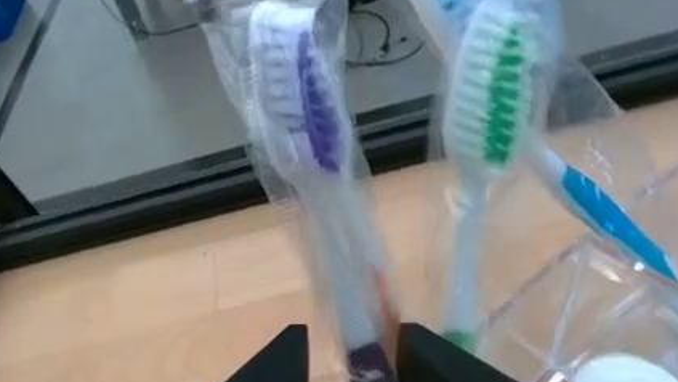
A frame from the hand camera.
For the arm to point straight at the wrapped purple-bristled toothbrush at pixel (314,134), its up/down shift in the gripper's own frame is 4.4 centimetres up.
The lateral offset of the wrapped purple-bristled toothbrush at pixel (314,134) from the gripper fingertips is 0.8 centimetres left.
